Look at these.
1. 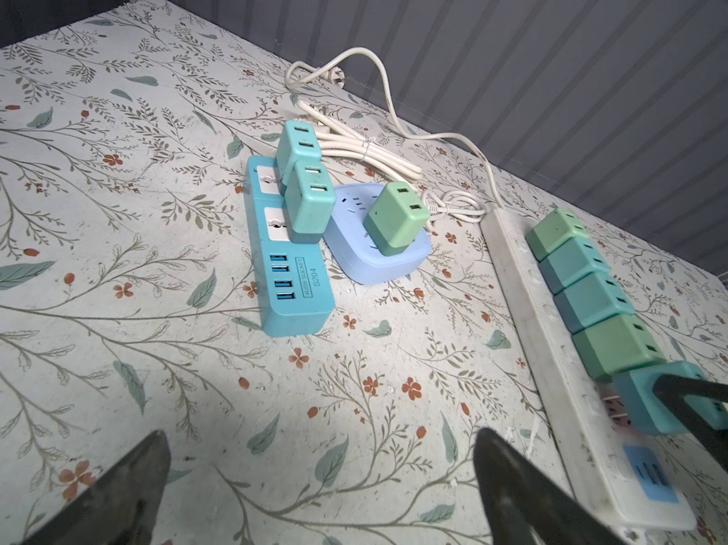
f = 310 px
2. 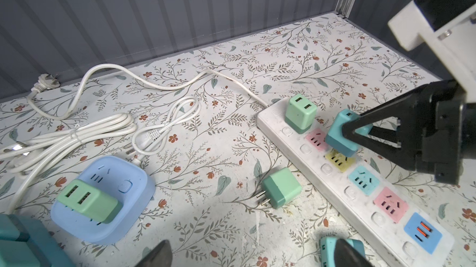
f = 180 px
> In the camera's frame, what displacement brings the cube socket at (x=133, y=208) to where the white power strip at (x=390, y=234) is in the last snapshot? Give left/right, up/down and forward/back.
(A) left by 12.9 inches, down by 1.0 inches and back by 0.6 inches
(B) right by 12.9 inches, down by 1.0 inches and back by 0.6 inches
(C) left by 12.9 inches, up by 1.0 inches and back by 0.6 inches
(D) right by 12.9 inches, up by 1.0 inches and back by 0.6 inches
B
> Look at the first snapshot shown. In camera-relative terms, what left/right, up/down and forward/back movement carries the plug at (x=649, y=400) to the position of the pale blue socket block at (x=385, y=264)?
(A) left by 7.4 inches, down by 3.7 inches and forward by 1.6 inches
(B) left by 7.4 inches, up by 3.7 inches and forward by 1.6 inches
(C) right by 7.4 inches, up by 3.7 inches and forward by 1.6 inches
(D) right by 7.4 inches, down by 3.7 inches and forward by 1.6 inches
B
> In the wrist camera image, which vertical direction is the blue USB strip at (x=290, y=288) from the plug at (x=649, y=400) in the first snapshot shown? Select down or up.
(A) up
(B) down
A
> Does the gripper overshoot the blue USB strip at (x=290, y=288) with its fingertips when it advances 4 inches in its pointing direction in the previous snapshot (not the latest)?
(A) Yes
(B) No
B
